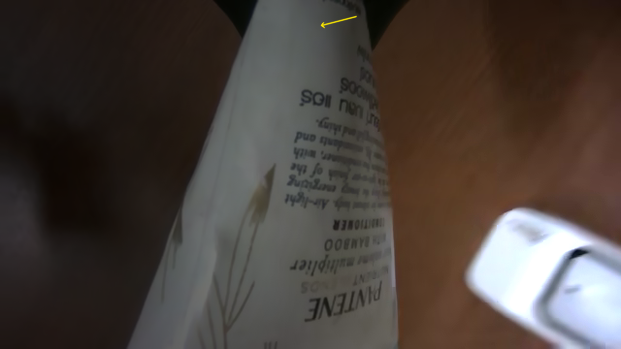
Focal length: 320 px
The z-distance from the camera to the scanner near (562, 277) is ten inches.
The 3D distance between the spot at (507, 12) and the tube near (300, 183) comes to fourteen inches.
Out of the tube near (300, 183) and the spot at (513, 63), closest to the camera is the tube near (300, 183).
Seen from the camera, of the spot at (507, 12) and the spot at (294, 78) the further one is the spot at (507, 12).
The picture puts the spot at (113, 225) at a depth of twelve inches.
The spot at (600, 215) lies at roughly thirteen inches from the camera.
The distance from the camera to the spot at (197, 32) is three inches.
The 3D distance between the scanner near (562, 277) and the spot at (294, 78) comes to twelve inches.
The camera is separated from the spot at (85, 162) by eleven inches.
